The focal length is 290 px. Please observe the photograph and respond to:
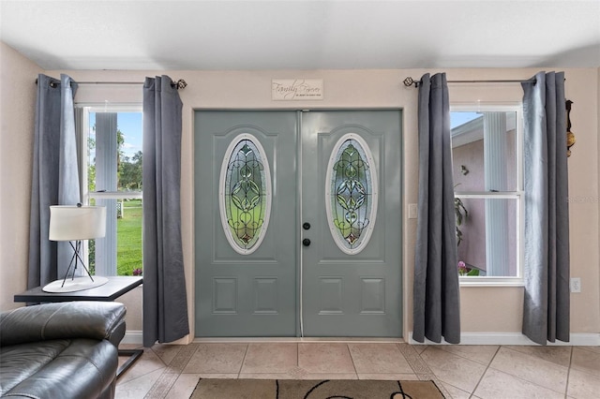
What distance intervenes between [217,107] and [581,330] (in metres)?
3.64

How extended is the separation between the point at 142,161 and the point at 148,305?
3.77ft

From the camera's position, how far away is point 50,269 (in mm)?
2303

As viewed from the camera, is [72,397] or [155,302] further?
[155,302]

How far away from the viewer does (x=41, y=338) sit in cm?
149

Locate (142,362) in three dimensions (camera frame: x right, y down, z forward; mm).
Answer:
(-1194, 1237, 2188)

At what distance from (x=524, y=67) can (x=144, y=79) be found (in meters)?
3.26

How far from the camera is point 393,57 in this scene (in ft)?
7.57

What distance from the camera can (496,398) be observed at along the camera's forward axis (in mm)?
1806

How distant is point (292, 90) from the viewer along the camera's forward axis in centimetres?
249

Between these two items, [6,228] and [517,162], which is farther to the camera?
[517,162]

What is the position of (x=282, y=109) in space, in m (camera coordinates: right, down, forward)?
(-0.15, -0.79, 2.53)

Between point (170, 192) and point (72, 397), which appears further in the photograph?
point (170, 192)

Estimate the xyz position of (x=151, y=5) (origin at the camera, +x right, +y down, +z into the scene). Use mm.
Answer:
(-876, -1146, 1705)

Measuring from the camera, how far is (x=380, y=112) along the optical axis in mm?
2543

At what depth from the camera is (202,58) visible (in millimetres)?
2301

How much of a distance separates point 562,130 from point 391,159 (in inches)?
52.6

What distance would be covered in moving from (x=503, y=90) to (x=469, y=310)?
1.92 metres

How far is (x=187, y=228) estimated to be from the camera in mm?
2475

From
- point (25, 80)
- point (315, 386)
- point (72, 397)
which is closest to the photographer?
point (72, 397)

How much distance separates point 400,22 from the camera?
1.86 m

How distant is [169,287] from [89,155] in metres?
1.40

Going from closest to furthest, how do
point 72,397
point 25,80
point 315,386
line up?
point 72,397 < point 315,386 < point 25,80
